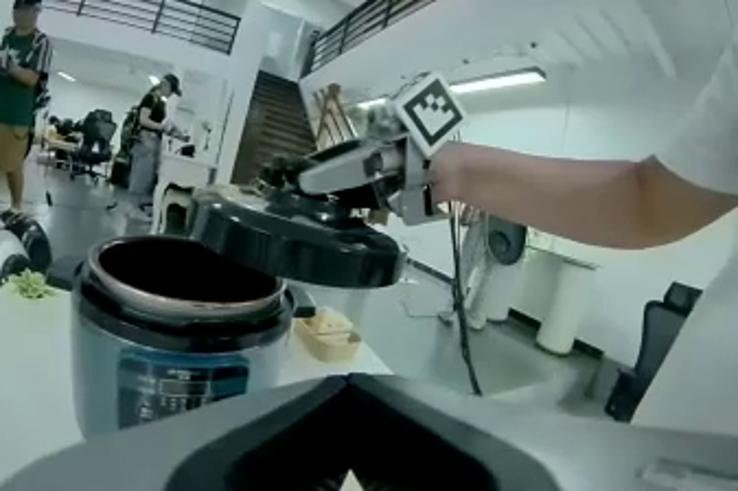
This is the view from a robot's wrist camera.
i need the depth for the lid at (279, 233)
Answer in a sentence. Answer: The photo places the lid at (279, 233) at a depth of 26.2 cm.
What's the overall length of the lid at (279, 233)? Answer in a sentence. Answer: The physical length of the lid at (279, 233) comes to roughly 19.2 cm.
